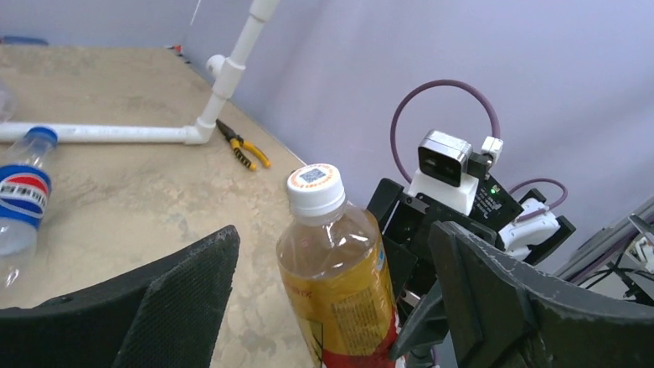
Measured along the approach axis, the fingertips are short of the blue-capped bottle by 0.16 m.
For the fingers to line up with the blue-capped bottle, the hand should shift 0.34 m to the left.
